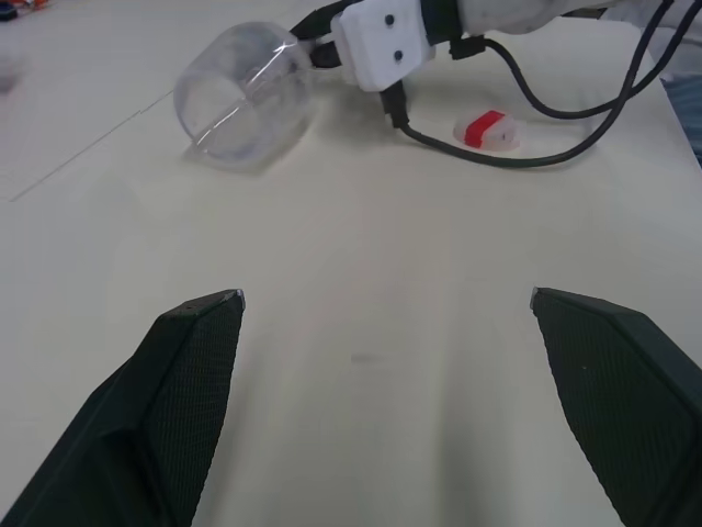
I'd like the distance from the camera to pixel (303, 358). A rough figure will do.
about 18 cm
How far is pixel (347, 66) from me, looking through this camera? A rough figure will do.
about 25 cm
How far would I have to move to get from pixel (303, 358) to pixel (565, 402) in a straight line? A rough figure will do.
about 11 cm
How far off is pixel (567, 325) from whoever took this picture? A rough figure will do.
about 9 cm
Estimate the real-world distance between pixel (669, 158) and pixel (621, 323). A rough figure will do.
about 29 cm
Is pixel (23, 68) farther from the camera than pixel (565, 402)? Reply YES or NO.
YES
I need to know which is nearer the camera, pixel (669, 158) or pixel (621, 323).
pixel (621, 323)
